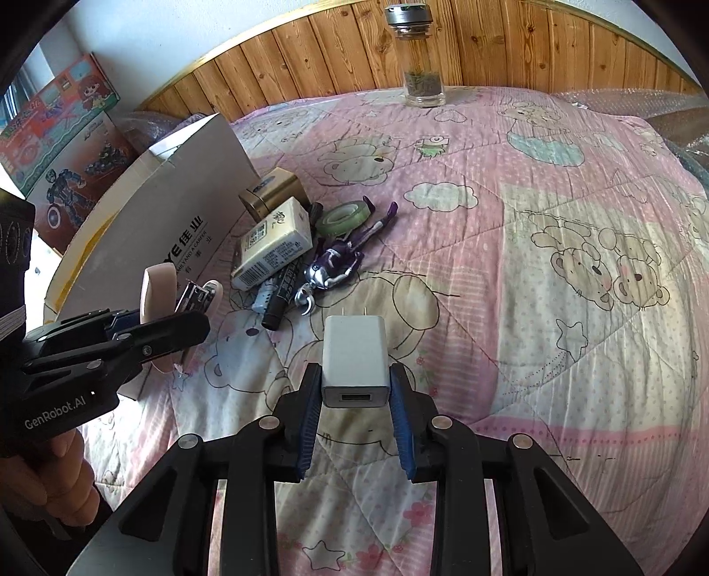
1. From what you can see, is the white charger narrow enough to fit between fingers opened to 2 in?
Yep
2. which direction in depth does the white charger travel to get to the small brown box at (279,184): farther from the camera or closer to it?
Farther
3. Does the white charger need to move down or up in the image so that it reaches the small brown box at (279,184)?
Up
